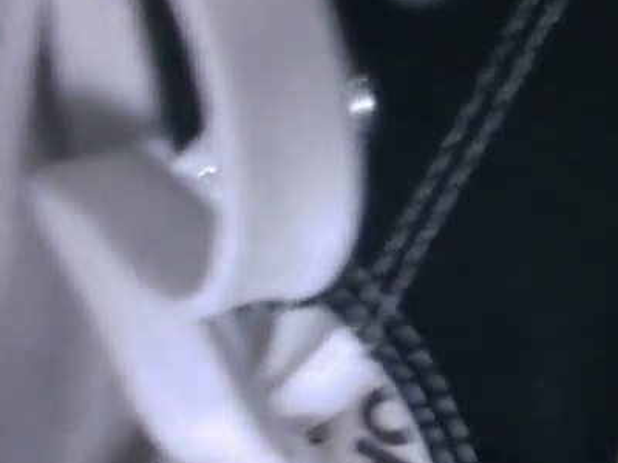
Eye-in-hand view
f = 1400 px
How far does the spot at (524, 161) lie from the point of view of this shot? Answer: 13.0 cm
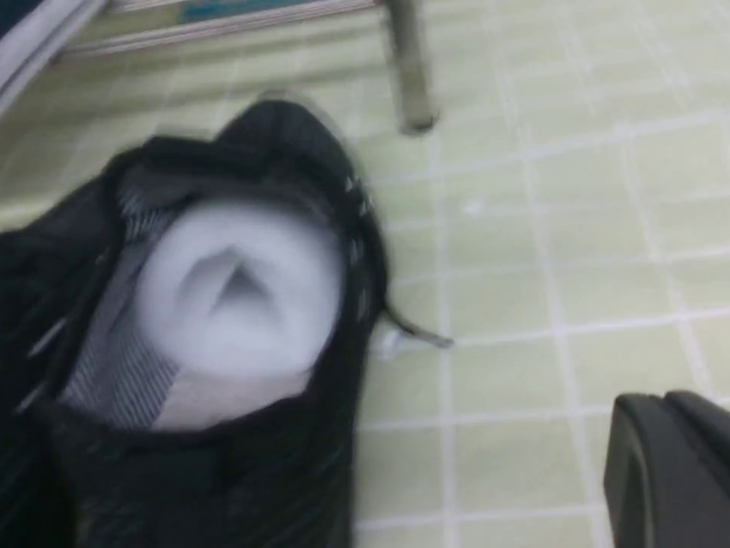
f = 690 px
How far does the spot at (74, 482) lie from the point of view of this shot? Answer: 16.7 cm
